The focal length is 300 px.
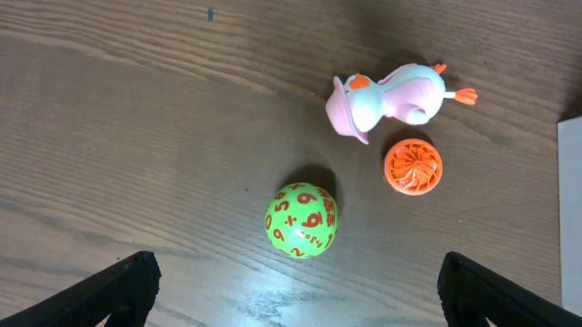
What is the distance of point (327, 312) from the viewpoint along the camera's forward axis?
29.3 centimetres

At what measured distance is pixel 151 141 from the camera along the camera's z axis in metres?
0.321

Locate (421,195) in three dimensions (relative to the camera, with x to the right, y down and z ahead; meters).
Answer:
(0.127, 0.032, 0.293)

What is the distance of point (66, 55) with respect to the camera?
1.108 ft

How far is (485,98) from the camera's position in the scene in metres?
0.294

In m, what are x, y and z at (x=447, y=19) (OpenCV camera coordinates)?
(0.160, -0.149, 0.302)

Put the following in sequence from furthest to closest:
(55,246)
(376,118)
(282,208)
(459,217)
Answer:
1. (55,246)
2. (459,217)
3. (376,118)
4. (282,208)

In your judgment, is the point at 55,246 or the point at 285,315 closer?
the point at 285,315

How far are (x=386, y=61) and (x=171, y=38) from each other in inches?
9.31

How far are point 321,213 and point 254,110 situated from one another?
13.8 centimetres

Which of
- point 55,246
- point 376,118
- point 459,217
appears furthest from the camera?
point 55,246

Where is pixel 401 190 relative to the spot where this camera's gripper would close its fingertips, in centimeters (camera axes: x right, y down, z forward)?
(10.1, -0.9, 17.7)

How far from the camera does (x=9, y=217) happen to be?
329 millimetres

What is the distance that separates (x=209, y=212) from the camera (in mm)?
310

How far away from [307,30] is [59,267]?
1.226 ft

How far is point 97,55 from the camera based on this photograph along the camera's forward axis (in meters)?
0.334

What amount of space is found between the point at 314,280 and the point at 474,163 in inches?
7.74

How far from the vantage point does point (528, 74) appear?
0.291m

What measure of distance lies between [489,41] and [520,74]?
4.5cm

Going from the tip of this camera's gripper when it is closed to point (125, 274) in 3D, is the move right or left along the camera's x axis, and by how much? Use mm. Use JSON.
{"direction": "left", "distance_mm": 45}

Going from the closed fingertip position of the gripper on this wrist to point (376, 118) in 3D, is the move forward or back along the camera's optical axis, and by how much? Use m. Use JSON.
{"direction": "forward", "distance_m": 0.172}

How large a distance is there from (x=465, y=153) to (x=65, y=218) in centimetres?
42.9

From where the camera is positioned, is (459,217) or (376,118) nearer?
(376,118)

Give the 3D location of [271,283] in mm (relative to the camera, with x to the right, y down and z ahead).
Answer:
(-22, 122, 300)

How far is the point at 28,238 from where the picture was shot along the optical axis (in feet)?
1.069

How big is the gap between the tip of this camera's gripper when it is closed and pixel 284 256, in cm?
21.4

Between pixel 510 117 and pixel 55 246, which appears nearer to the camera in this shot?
pixel 510 117
